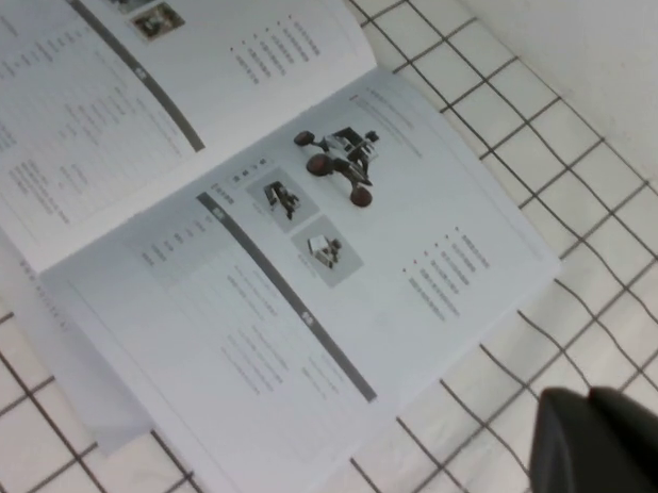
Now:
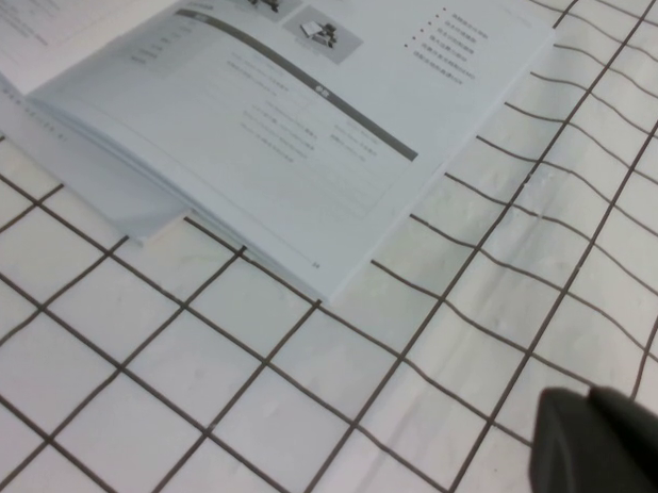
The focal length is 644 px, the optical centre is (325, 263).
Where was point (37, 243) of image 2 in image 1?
[22, 437]
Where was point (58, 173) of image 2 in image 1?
[50, 365]
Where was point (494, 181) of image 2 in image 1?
[439, 434]
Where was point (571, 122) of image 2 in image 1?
[530, 388]
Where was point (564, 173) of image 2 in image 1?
[501, 447]
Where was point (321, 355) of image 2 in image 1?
out of view
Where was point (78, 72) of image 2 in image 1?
[92, 254]
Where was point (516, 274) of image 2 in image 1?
out of view
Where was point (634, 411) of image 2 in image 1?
on the gripper
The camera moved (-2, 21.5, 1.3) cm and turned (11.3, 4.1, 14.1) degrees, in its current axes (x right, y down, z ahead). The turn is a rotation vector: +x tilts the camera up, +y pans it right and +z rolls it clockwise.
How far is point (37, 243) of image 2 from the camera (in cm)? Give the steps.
Same point in image 1: (22, 437)
Lens distortion: small
Corrected for the turn = (22, 437) rotated by (-11.3, -4.1, -14.1) degrees = (9, 678)
Disparity in y = 678 - 243 = 435 px
Pixels from centre = 678 - 263 = 415 px
Depth = (focal length * move down - pixels from centre * move ahead) / disparity = (644 * 21.5 - 415 * 1.3) / 435 = (13846 - 539.5) / 435 = 13306.5 / 435 = 30.6 cm
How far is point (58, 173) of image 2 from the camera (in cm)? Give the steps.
Same point in image 1: (50, 365)
Lens distortion: small
Corrected for the turn = (50, 365) rotated by (-11.3, -4.1, -14.1) degrees = (27, 584)
Disparity in y = 584 - 173 = 411 px
Pixels from centre = 584 - 263 = 321 px
Depth = (focal length * move down - pixels from centre * move ahead) / disparity = (644 * 21.5 - 321 * 1.3) / 411 = (13846 - 417.3) / 411 = 13428.7 / 411 = 32.7 cm
